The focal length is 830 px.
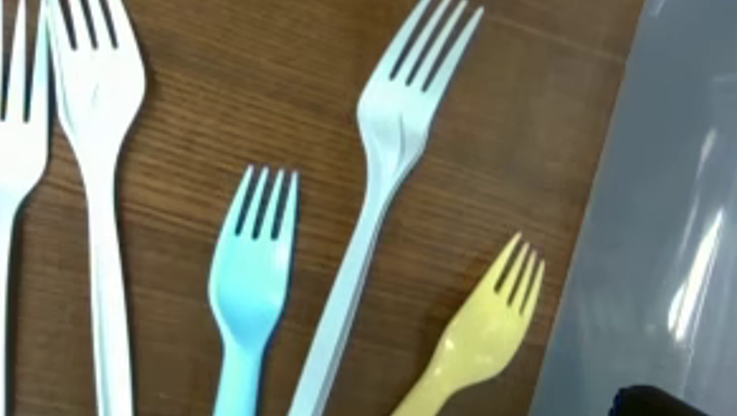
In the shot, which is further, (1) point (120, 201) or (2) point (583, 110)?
(2) point (583, 110)

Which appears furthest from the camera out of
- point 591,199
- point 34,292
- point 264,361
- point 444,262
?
point 591,199

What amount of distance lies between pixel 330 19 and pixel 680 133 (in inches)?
5.63

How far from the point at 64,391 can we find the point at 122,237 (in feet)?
0.16

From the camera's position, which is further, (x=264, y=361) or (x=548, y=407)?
(x=548, y=407)

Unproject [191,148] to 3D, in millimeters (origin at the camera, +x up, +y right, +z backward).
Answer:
(19, -56, -253)

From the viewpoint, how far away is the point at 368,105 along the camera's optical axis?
0.896ft

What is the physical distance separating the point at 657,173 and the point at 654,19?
5.7 centimetres

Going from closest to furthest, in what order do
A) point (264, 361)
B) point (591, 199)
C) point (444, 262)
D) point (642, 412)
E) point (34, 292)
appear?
1. point (642, 412)
2. point (34, 292)
3. point (264, 361)
4. point (444, 262)
5. point (591, 199)

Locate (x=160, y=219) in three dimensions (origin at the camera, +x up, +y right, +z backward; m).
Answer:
(-0.004, -0.065, -0.250)

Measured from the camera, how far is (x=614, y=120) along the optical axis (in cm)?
31.7

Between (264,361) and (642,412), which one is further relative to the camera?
(264,361)

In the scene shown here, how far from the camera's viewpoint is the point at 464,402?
29.8cm

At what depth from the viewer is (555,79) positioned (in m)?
0.30

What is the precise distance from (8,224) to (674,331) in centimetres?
23.9

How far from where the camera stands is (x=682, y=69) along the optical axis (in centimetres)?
32.6

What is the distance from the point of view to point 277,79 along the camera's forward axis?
0.26 meters

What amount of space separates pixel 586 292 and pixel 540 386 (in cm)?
3.7

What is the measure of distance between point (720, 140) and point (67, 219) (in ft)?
0.79

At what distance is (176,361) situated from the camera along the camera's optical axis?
255 mm

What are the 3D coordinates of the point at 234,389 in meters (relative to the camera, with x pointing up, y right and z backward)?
(-0.056, -0.042, -0.258)

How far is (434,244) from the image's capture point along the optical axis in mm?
289

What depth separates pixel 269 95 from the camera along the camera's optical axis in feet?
0.86
